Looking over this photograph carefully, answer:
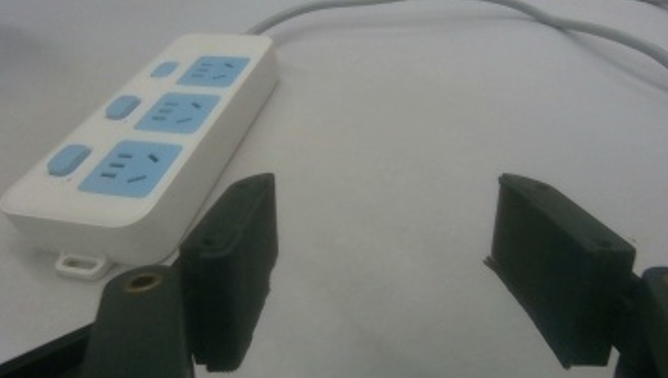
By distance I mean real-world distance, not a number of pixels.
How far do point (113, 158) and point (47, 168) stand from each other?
2.8 cm

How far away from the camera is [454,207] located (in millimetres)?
193

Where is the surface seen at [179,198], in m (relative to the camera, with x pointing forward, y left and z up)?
(0.183, 0.068, -0.004)

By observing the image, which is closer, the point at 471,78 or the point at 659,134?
the point at 659,134

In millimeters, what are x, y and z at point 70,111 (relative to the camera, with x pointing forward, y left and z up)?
(276, 175, 52)

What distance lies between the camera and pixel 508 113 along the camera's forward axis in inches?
9.51

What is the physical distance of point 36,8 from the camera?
1.331 ft

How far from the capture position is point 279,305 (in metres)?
0.165

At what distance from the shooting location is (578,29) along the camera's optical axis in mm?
299

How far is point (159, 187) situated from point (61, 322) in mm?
64

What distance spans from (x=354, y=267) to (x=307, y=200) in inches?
1.81

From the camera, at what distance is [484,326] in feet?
0.499

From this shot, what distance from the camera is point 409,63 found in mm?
292

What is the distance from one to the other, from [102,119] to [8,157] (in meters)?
0.081

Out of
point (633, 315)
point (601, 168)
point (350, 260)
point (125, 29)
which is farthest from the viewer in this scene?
point (125, 29)

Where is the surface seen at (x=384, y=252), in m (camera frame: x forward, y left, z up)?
(0.179, -0.022, -0.028)

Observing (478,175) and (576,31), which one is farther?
(576,31)

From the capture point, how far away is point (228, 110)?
21.7 centimetres

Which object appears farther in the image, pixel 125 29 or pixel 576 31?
pixel 125 29

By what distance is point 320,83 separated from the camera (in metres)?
0.279

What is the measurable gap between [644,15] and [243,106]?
332 millimetres

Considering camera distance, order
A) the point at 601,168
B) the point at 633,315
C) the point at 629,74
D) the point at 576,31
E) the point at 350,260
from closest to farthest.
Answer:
the point at 633,315 < the point at 350,260 < the point at 601,168 < the point at 629,74 < the point at 576,31

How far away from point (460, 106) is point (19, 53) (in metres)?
0.354
